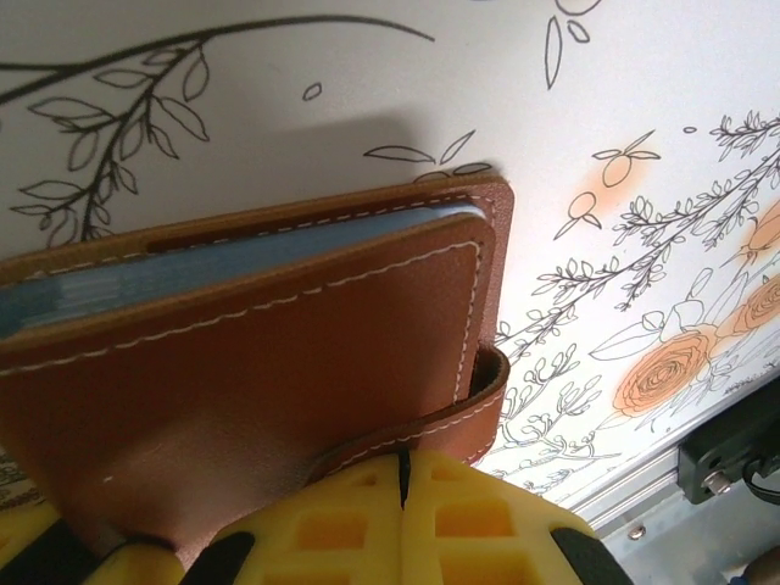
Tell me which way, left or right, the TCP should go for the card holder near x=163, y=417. left
